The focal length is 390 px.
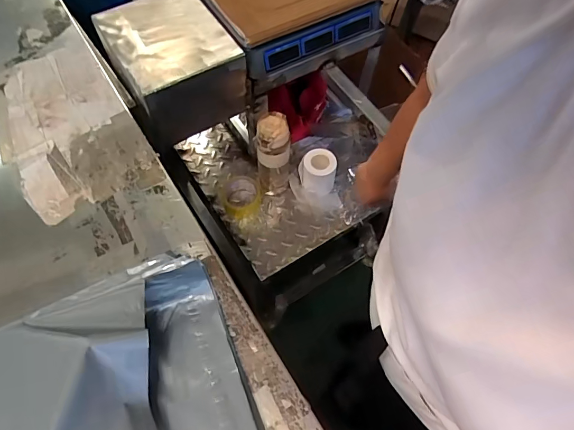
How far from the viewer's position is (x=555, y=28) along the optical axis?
0.657 feet

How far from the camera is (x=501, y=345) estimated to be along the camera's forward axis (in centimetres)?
23.1

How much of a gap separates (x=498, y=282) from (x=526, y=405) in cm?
6.9

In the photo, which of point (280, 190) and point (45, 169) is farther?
point (280, 190)

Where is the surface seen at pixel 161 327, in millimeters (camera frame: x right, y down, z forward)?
(-172, 155, 540)

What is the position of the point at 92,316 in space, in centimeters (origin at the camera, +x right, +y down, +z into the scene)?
(-23.3, 12.1, 47.1)

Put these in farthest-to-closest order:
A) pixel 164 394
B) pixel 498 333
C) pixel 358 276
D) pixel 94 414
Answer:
pixel 358 276
pixel 164 394
pixel 94 414
pixel 498 333

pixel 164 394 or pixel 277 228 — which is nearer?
pixel 164 394

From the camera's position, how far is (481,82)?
23.8cm

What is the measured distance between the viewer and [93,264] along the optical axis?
57.8cm

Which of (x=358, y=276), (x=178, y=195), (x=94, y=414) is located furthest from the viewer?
(x=358, y=276)

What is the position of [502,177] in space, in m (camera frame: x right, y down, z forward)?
(0.130, -0.022, 0.236)

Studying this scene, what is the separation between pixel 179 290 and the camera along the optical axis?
1.799 feet

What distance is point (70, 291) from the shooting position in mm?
554

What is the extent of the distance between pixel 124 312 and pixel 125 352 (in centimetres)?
5.6

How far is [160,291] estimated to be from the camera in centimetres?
53.7

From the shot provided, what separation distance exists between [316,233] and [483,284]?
0.695 meters

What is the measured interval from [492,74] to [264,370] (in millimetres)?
440

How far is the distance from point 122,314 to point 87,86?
47.3 cm

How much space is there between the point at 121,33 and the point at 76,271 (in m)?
0.430

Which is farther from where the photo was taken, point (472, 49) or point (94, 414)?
point (94, 414)

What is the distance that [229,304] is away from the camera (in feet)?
1.845

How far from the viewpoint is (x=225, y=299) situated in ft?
1.854
